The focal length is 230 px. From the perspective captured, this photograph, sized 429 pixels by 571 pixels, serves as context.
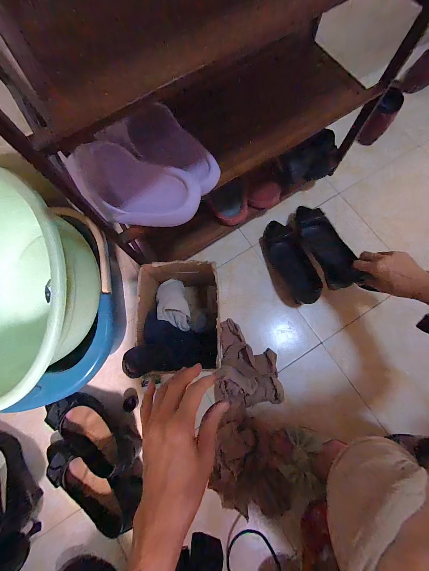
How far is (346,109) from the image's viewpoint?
449 millimetres

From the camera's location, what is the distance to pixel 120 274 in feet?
1.99

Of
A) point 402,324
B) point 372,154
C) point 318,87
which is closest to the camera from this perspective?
point 318,87

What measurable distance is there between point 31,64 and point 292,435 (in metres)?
0.75

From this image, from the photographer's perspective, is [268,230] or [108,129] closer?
[108,129]

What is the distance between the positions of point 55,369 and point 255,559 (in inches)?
22.09

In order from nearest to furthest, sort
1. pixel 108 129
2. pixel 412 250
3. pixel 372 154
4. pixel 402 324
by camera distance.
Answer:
pixel 108 129 < pixel 402 324 < pixel 412 250 < pixel 372 154

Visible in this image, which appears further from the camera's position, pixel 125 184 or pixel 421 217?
pixel 421 217

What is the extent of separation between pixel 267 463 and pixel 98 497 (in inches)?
13.80

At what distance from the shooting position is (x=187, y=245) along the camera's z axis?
0.61 m

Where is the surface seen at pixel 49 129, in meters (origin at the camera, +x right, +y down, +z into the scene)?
(-0.242, -0.229, 0.340)

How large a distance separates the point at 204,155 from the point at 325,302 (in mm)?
437

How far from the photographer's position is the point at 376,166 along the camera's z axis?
699 mm

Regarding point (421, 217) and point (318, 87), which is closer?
point (318, 87)

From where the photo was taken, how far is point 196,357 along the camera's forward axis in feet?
1.53

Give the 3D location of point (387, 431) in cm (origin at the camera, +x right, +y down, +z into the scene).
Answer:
(37.4, 31.6, 50.0)

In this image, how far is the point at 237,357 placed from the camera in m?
0.54

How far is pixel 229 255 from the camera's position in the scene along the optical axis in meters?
0.62

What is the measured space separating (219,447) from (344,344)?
0.37m

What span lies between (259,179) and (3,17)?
1.492 ft

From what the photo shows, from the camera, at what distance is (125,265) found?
0.63m

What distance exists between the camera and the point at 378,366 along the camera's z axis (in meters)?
0.55

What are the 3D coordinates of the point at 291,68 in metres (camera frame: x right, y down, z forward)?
(0.141, -0.398, 0.423)
